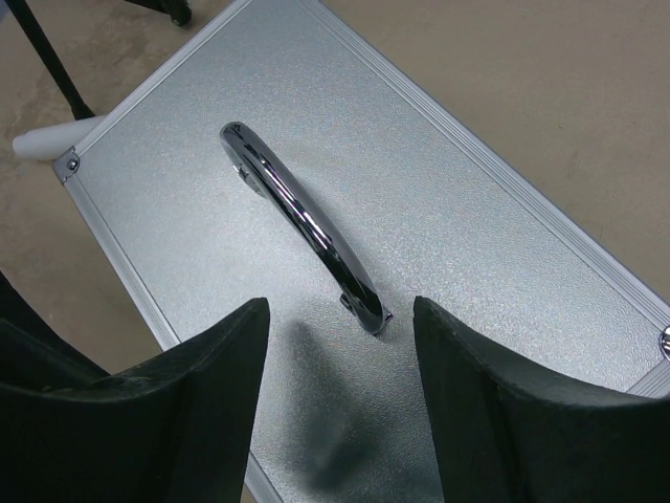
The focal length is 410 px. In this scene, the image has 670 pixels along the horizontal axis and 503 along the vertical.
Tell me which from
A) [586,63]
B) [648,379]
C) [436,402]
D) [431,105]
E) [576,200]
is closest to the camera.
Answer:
[436,402]

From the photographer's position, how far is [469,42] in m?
0.35

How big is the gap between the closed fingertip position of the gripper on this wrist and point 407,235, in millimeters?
39

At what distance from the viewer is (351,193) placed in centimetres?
17.0

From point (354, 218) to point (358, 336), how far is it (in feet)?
0.15

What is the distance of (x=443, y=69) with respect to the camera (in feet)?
1.13

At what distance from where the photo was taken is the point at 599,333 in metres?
0.14

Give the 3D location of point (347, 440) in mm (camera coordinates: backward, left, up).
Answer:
(-151, -1, -67)

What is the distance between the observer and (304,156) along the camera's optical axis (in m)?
0.18

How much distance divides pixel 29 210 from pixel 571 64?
52.0cm

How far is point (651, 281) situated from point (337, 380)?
0.24 metres

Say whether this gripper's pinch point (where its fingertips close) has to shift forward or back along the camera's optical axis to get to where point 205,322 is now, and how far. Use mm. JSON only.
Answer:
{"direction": "forward", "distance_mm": 23}

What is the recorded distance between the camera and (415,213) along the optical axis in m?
0.16

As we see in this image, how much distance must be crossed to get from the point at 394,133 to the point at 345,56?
0.149 feet

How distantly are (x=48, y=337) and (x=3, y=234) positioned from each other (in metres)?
0.33

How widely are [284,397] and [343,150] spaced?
0.10 meters

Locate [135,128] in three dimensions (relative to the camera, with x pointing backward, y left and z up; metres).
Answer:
(-0.202, 0.103, 0.064)

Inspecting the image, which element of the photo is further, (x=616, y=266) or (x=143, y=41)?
(x=143, y=41)

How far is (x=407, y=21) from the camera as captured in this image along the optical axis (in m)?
0.36

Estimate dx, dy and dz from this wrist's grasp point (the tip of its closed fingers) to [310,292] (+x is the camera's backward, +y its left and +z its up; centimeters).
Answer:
(-1.7, 1.2, 0.4)

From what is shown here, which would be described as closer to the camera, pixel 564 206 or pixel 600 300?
pixel 600 300

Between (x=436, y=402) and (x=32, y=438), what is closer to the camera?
(x=32, y=438)

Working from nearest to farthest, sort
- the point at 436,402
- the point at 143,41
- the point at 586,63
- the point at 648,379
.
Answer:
the point at 436,402
the point at 648,379
the point at 586,63
the point at 143,41

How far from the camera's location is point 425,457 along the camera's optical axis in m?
0.14

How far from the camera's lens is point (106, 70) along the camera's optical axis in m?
0.43

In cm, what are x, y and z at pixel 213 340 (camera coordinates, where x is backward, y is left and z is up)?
(-10.0, 3.2, -2.0)

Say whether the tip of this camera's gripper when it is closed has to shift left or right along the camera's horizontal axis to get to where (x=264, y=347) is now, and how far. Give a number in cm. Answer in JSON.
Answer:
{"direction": "left", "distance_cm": 2.5}
